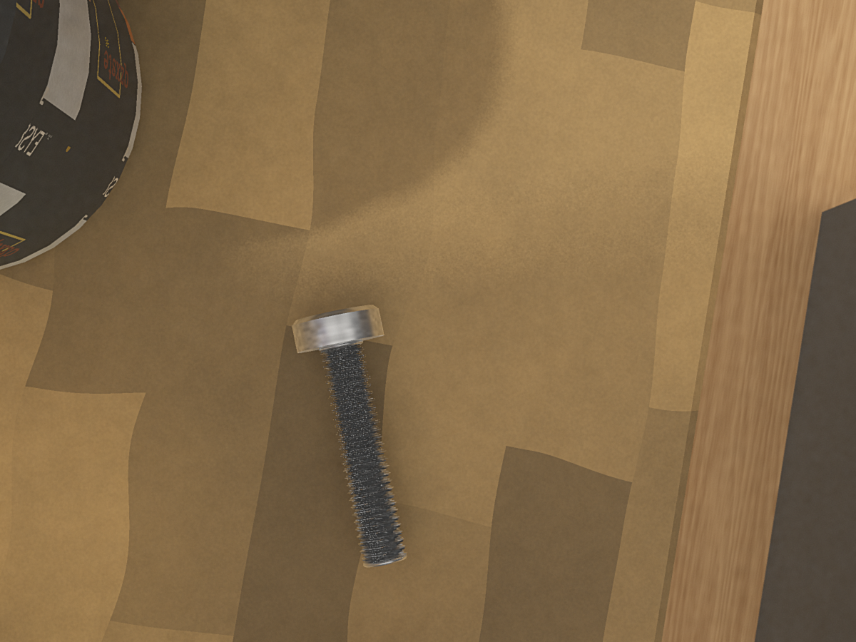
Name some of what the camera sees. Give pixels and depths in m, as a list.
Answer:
- bolt (357, 424): 0.289 m

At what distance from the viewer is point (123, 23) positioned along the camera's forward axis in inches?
11.48

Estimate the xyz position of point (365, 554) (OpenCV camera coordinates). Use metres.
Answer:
(-0.013, 0.050, 0.291)

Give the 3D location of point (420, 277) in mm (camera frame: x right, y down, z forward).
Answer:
(-2, -10, 304)

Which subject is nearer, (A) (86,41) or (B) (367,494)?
(A) (86,41)

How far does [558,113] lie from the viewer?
30.5 centimetres

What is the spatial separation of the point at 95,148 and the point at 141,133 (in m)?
0.033

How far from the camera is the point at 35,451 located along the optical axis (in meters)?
0.302

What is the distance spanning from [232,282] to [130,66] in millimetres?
51

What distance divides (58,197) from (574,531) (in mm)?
131

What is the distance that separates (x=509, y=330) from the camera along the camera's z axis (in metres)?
0.303

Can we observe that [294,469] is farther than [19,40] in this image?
Yes

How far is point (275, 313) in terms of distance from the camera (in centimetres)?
30.3

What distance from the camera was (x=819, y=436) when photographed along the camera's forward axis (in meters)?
1.147

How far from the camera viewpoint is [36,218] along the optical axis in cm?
27.0

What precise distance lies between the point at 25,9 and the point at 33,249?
86 millimetres

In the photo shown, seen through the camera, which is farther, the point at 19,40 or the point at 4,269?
the point at 4,269

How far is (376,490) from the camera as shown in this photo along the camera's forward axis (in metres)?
0.290
